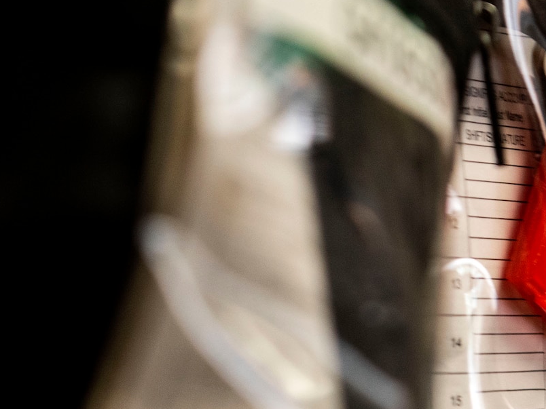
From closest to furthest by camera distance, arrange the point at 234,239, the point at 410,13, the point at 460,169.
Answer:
the point at 234,239, the point at 410,13, the point at 460,169

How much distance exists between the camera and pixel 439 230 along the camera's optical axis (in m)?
0.32

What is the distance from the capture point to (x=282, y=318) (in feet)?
0.81

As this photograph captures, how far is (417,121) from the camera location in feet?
0.97

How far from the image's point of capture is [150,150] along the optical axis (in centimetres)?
23

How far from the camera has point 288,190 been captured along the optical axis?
0.82 feet

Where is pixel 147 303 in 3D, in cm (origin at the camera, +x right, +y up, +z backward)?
(-3, -2, -23)

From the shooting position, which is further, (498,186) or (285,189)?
(498,186)

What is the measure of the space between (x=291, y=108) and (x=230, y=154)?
2 centimetres

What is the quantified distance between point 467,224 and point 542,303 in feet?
0.14

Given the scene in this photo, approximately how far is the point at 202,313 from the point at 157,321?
0.01m

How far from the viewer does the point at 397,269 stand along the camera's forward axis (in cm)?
28

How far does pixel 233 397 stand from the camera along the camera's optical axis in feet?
0.78

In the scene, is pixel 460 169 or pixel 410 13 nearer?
pixel 410 13

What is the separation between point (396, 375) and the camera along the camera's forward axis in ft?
0.90

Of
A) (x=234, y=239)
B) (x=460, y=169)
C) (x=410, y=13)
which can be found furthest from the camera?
(x=460, y=169)

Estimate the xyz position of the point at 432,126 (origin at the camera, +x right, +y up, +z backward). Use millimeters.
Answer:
(49, 24, -304)

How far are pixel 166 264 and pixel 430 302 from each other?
113 millimetres

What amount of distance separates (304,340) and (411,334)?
0.15 ft

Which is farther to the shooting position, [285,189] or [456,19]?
[456,19]

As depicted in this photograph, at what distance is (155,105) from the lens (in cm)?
23

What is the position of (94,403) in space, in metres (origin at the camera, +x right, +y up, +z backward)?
(-0.04, -0.04, -0.23)

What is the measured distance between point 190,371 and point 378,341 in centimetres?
6
